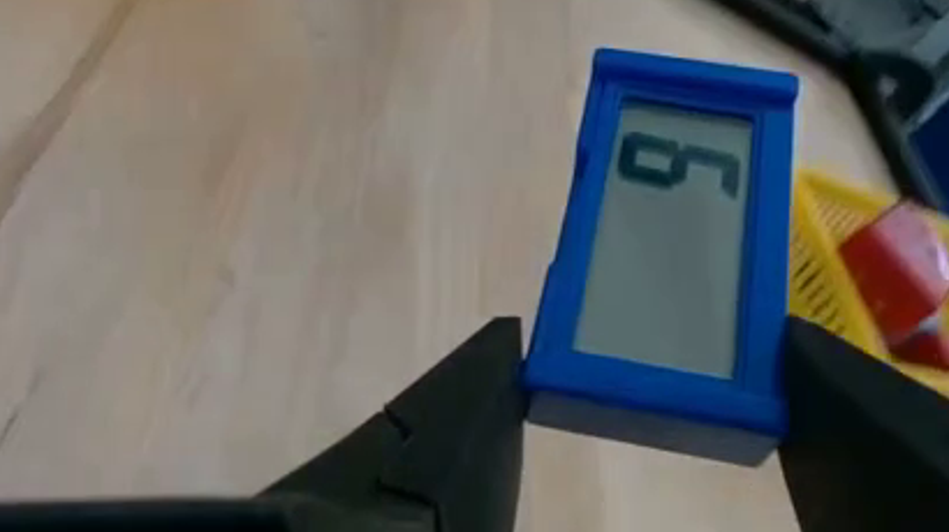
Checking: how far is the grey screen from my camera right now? 10.6cm from the camera.
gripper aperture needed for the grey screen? It measures about 2.0cm.
